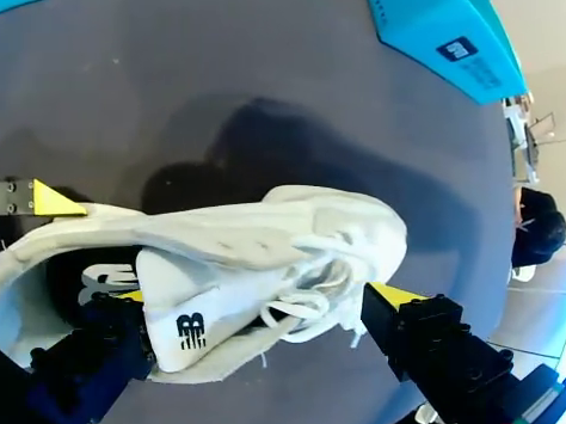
- Estimate how far from the lens point [145, 188] is.
- 16.1 centimeters.
- From where the camera stands, is point [306, 380] or point [248, 122] closer?
- Point [248, 122].
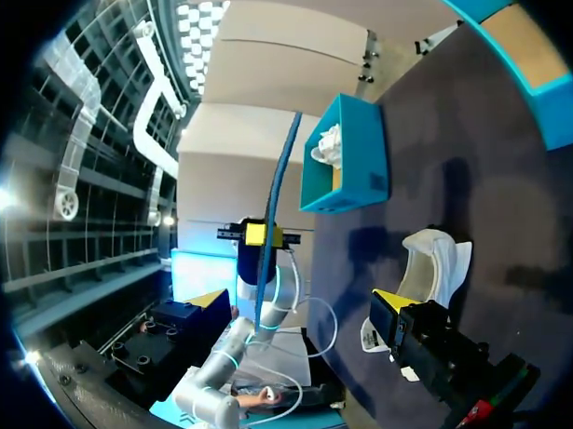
- Estimate how far from the lens point [372, 65] is.
- 170.9 centimeters.
- From where the camera stands, is point [379, 368] or point [208, 159] closer?
- Point [379, 368].
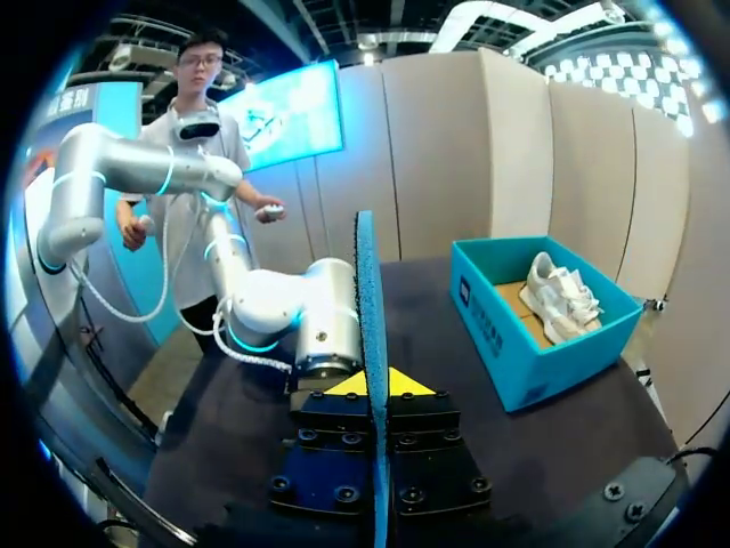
- Estimate how far from the lens point [505, 329] is.
- 31.6 centimeters.
- From where the camera stands, is point [363, 144] or point [234, 296] closer?
- Point [234, 296].
